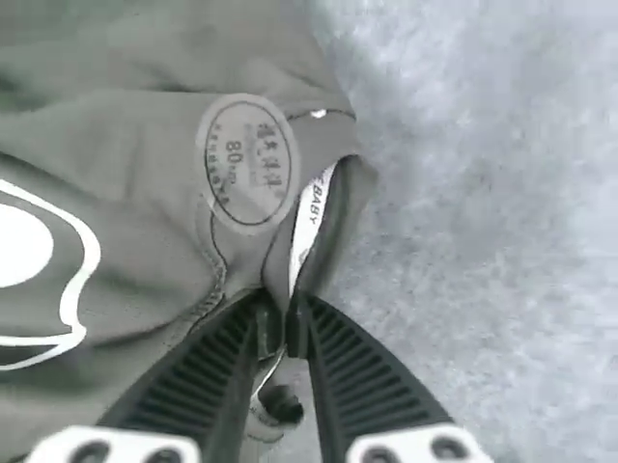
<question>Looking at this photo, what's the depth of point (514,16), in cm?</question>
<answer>About 19.2 cm</answer>
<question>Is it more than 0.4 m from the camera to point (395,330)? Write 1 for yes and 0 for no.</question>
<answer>0</answer>
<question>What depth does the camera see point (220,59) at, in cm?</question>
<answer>About 15.2 cm</answer>
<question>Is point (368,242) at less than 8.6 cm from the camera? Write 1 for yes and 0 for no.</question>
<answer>0</answer>
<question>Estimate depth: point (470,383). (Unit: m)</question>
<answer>About 0.237 m</answer>
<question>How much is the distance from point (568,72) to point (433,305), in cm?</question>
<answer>About 12.7 cm</answer>
